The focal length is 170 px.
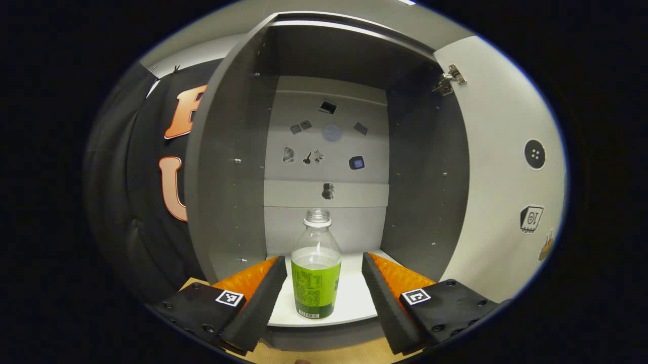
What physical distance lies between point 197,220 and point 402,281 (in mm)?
170

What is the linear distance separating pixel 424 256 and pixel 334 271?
0.248 m

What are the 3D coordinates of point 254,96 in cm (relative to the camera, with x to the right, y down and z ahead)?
(-11.9, -17.3, 22.4)

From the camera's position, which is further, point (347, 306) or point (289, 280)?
point (289, 280)

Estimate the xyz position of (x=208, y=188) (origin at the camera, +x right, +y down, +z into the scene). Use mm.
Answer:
(-107, 5, 125)

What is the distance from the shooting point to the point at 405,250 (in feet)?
1.125

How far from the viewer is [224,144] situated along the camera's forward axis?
15.2 cm

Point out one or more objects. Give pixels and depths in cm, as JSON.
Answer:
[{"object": "open cabinet", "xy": [228, 177], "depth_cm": 17.1}, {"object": "bottle", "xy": [316, 273], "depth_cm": 15.1}]

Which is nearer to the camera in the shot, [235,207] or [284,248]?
[235,207]

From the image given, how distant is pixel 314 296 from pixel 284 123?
1.463ft

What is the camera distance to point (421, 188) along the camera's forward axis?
321 millimetres

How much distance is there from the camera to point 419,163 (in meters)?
0.331

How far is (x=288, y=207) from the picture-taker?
1.325ft

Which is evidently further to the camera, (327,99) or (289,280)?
(327,99)

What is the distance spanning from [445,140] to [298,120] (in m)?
0.374

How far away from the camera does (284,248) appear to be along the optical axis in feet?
1.342

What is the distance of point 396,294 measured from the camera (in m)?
0.072

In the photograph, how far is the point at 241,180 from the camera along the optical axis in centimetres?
22.5
